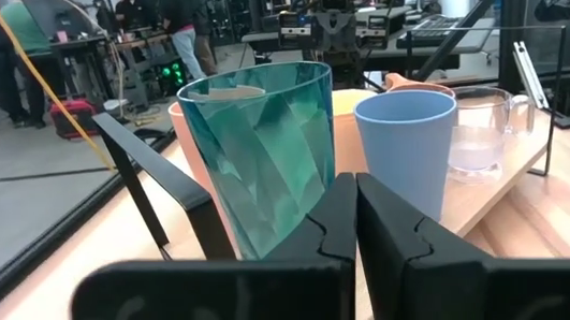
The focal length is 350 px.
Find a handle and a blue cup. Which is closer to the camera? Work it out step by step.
Handle: at (522, 110), depth ≈ 35.1 cm
Blue cup: at (403, 144), depth ≈ 25.5 cm
Depths: 25.5 < 35.1
Closer to the camera: blue cup
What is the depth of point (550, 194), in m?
0.390
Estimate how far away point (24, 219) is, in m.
2.225
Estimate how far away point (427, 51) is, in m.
0.955
